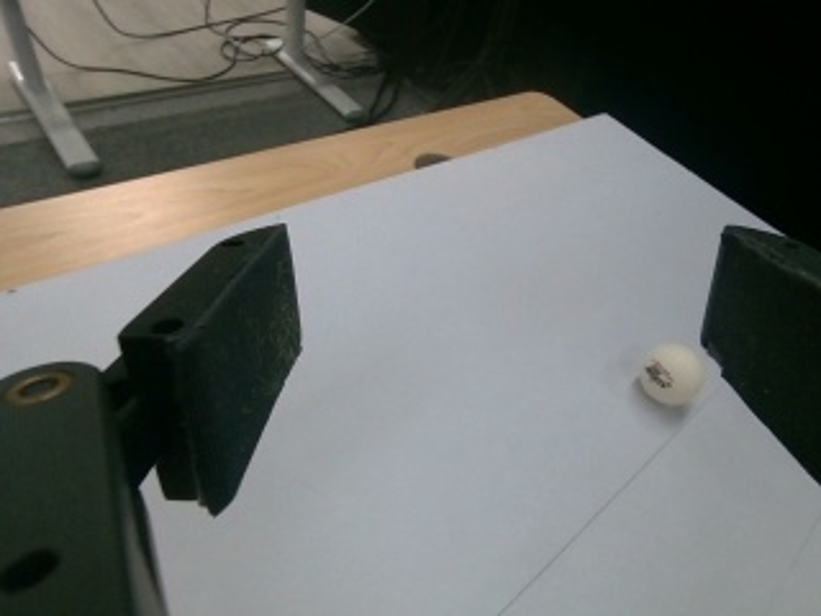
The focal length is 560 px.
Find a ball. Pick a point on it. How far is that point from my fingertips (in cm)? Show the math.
Where the fingertips would meet: at (491, 284), depth ≈ 10.8 cm
Ball: at (670, 376), depth ≈ 34.8 cm
Ahead = object depth − fingertip depth = 34.8 − 10.8 = 24.0 cm
Right of the fingertips ≈ 12.3 cm
Down from the fingertips ≈ 4.7 cm
Distance = √(ahead² + right² + down²) = √(24.0² + 12.3² + 4.7²) = 27.4 cm
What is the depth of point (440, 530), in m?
0.28
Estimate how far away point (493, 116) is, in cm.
65.6
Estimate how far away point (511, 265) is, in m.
0.43
